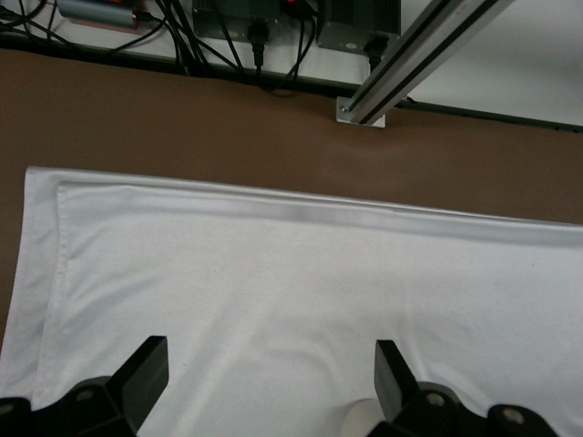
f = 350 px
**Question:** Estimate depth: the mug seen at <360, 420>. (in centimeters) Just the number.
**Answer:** 47.1

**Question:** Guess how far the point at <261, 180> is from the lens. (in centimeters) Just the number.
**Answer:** 50.5

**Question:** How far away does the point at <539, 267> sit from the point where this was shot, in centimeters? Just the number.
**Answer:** 58.6

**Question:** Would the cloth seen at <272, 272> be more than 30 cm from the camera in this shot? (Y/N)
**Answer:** Y.

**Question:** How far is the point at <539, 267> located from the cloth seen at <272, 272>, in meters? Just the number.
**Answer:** 0.451

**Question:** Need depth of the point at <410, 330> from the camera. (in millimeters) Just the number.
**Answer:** 525

